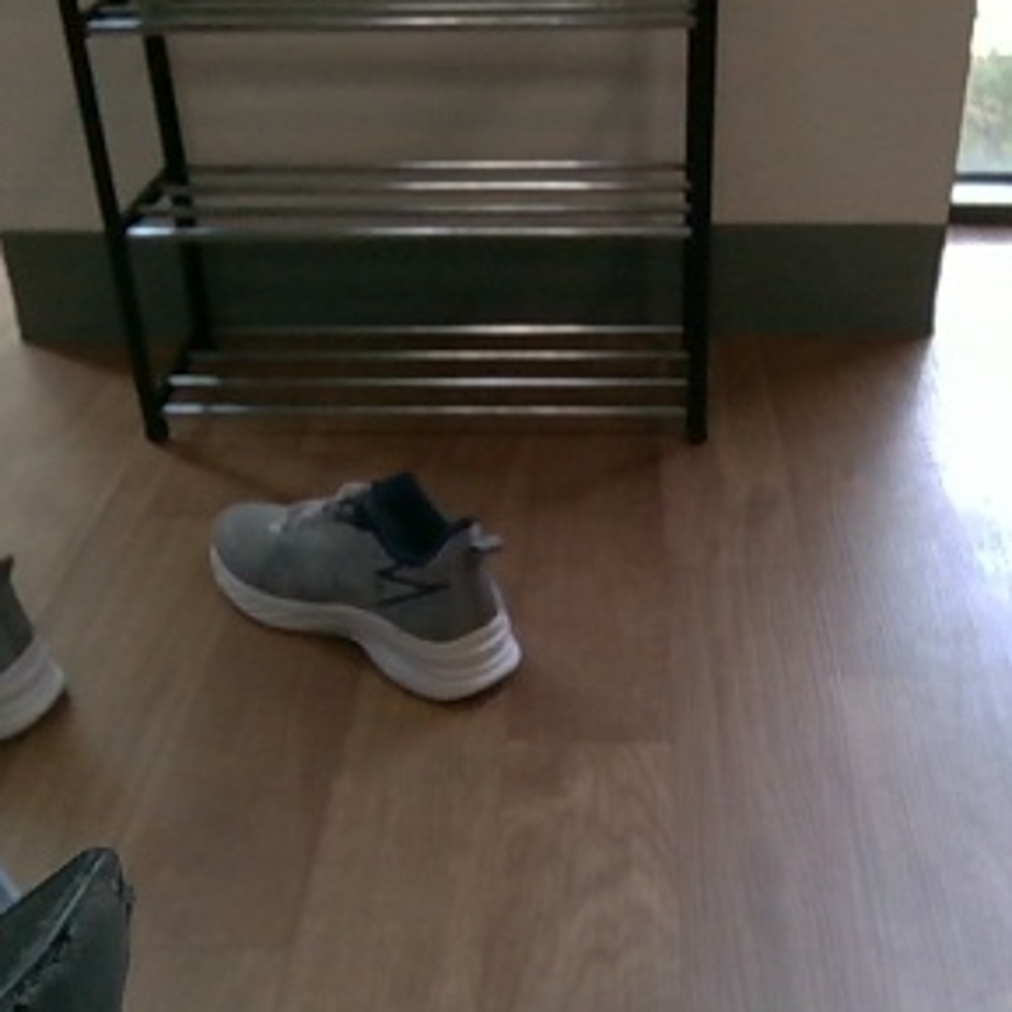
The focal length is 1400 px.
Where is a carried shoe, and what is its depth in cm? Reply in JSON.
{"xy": [372, 569], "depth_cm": 93.7}
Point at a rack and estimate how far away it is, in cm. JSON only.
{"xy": [562, 369], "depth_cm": 136.0}
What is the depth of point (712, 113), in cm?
115.8
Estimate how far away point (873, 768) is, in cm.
87.2
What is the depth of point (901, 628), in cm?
99.4
